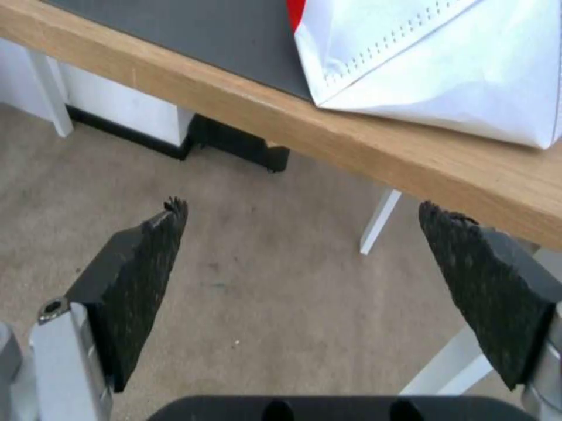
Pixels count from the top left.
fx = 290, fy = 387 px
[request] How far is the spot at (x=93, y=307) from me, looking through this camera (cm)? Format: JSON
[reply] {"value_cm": 7.0}
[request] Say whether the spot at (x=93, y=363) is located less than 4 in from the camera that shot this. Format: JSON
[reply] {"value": true}
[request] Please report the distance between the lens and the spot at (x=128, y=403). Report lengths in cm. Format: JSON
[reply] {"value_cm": 75.9}
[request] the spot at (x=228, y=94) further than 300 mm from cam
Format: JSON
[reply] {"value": false}
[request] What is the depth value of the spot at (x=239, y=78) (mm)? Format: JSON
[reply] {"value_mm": 208}
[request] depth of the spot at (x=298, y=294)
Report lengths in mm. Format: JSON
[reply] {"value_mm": 1035}
